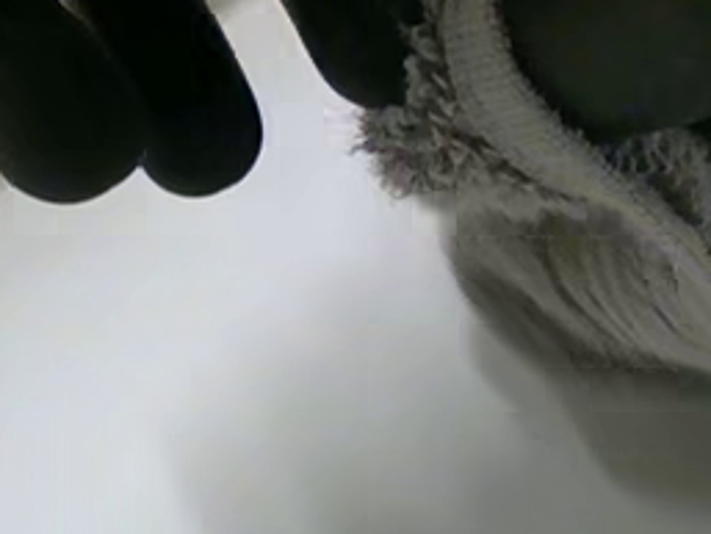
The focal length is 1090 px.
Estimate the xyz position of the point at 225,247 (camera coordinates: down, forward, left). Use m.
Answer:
(-0.007, 0.383, 0.046)

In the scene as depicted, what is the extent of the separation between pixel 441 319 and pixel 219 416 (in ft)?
0.231

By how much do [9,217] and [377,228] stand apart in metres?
0.284

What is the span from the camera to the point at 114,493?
304mm

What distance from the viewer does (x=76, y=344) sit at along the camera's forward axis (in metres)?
0.390

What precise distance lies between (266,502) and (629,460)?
0.094 m

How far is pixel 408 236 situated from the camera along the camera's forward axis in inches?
12.51

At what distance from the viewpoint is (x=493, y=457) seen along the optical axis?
23.0 centimetres

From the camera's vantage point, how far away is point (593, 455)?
21.4 cm

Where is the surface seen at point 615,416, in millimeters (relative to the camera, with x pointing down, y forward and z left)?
(30, 218, -52)

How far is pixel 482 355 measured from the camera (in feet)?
0.845

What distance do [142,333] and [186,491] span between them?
0.312 feet

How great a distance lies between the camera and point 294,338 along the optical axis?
31.1 cm

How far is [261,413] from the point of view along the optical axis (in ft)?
0.961

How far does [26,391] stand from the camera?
1.256 feet

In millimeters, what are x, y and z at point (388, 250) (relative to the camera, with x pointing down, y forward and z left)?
(-5, 319, -10)
